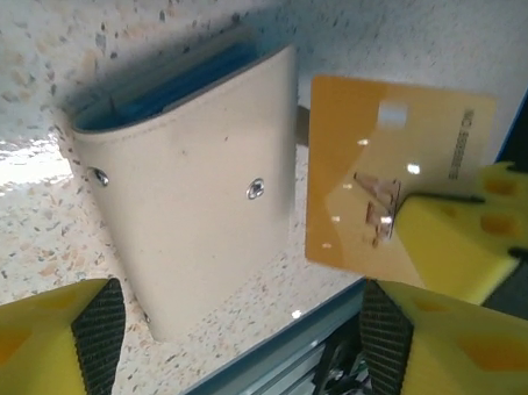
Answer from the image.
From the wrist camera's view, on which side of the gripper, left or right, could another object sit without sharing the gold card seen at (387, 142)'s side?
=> Left
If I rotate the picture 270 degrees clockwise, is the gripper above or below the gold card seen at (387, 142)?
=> Below
